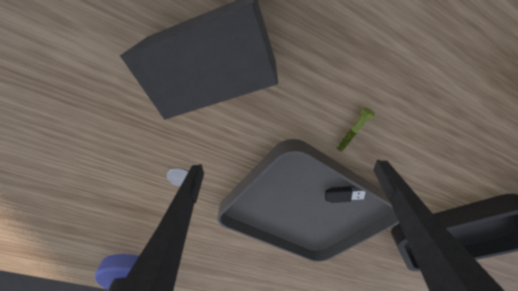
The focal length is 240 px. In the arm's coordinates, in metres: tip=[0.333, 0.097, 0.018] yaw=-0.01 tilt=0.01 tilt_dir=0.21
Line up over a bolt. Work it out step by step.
Bolt: pixel (355, 128)
Going straight down, the gripper lands at: (282, 125)
Error right in the picture ~ 0.053 m
Error up in the picture ~ 0.001 m
Picture right, in the arm's axes = (cos(yaw), sin(yaw)) = (cos(-0.01), sin(-0.01)) = (1.000, -0.010)
Picture up, in the arm's axes = (-sin(yaw), cos(yaw)) = (0.010, 1.000)
Move = error right * picture right + error up * picture up = 0.053 * (1.000, -0.010) + 0.001 * (0.010, 1.000) = (0.053, 0.000) m
New position = tip + move = (0.333, 0.097) + (0.053, 0.000) = (0.386, 0.097) m
Distance to move = sqrt(0.053**2 + 0.000**2) = 0.053 m
Lined up to begin with (within 0.02 m)? 0.053 >= 0.02, so no
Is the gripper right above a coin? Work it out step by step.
Coin: pixel (176, 175)
Going straight down, the gripper lands at: (282, 125)
Error right in the picture ~ -0.096 m
Error up in the picture ~ -0.049 m
Picture right, in the arm's axes = (cos(yaw), sin(yaw)) = (cos(-0.01), sin(-0.01)) = (1.000, -0.010)
Picture up, in the arm's axes = (-sin(yaw), cos(yaw)) = (0.010, 1.000)
Move = error right * picture right + error up * picture up = -0.096 * (1.000, -0.010) + (-0.049) * (0.010, 1.000) = (-0.096, -0.048) m
New position = tip + move = (0.333, 0.097) + (-0.096, -0.048) = (0.237, 0.049) m
Distance to move = sqrt((-0.096)**2 + (-0.048)**2) = 0.107 m
Lined up (within 0.02 m)? 0.107 >= 0.02, so no
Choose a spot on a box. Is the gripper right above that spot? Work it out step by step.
Box: pixel (205, 60)
Going straight down, the gripper lands at: (282, 125)
Error right in the picture ~ -0.041 m
Error up in the picture ~ 0.065 m
Picture right, in the arm's axes = (cos(yaw), sin(yaw)) = (cos(-0.01), sin(-0.01)) = (1.000, -0.010)
Picture up, in the arm's axes = (-sin(yaw), cos(yaw)) = (0.010, 1.000)
Move = error right * picture right + error up * picture up = -0.041 * (1.000, -0.010) + 0.065 * (0.010, 1.000) = (-0.040, 0.065) m
New position = tip + move = (0.333, 0.097) + (-0.040, 0.065) = (0.293, 0.162) m
Distance to move = sqrt((-0.040)**2 + 0.065**2) = 0.076 m
Lined up (within 0.02 m)? 0.076 >= 0.02, so no
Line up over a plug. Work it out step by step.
Plug: pixel (343, 194)
Going straight down, the gripper lands at: (282, 125)
Error right in the picture ~ 0.055 m
Error up in the picture ~ -0.069 m
Picture right, in the arm's axes = (cos(yaw), sin(yaw)) = (cos(-0.01), sin(-0.01)) = (1.000, -0.010)
Picture up, in the arm's axes = (-sin(yaw), cos(yaw)) = (0.010, 1.000)
Move = error right * picture right + error up * picture up = 0.055 * (1.000, -0.010) + (-0.069) * (0.010, 1.000) = (0.054, -0.070) m
New position = tip + move = (0.333, 0.097) + (0.054, -0.070) = (0.387, 0.027) m
Distance to move = sqrt(0.054**2 + (-0.070)**2) = 0.088 m
Lined up to begin with (within 0.02 m)? 0.088 >= 0.02, so no
